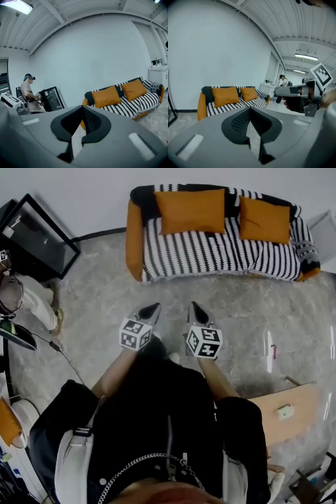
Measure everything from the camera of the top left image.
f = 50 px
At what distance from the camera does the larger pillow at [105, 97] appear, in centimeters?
87.8

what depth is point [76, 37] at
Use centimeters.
98.4

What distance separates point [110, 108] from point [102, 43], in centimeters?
138.1

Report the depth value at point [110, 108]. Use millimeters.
767

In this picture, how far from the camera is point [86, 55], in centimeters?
104.8

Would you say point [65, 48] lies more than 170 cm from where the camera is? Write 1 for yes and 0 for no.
0

